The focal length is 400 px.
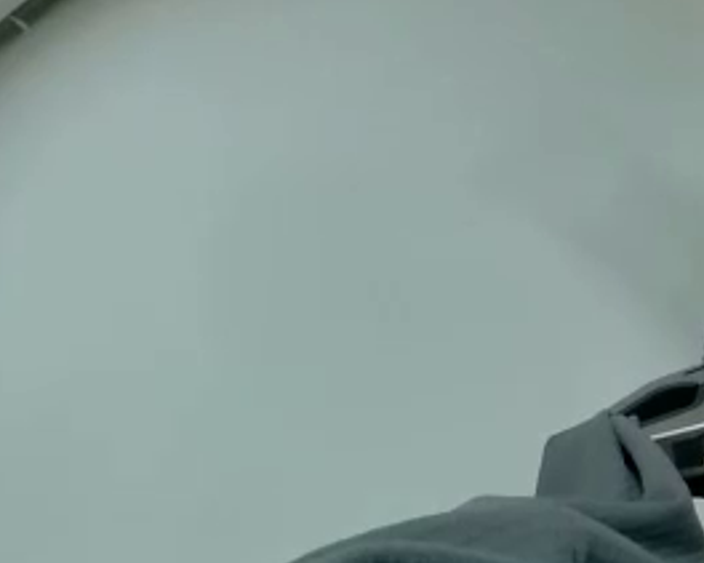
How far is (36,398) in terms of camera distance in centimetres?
69.3

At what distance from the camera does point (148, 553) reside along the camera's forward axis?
0.556 m

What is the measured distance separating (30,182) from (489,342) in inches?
44.66

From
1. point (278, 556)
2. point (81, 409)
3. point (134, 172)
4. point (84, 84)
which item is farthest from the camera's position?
point (84, 84)

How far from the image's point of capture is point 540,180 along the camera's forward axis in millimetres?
727

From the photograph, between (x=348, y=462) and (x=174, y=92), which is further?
(x=174, y=92)

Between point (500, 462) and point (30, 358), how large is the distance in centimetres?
97.6

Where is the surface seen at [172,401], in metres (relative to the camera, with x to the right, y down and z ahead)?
(-0.323, 0.208, 0.659)

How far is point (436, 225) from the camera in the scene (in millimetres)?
715

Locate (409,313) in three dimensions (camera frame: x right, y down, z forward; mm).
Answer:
(92, 49, 667)

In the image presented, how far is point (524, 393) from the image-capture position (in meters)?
0.599

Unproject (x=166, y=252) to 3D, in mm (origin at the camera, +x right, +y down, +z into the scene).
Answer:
(-357, -73, 760)

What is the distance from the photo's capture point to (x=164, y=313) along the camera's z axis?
2.355 ft

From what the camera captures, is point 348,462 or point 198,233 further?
point 198,233

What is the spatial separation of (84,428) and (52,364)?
0.177 meters

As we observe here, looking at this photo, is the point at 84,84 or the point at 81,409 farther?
the point at 84,84

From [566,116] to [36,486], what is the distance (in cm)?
132.0

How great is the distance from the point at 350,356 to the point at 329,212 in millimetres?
260

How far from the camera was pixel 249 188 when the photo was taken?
780mm

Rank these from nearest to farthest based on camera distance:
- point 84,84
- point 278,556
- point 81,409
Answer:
point 278,556 < point 81,409 < point 84,84

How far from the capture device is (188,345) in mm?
692

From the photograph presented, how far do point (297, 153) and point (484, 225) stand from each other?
357mm

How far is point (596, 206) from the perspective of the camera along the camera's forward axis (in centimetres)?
70.3
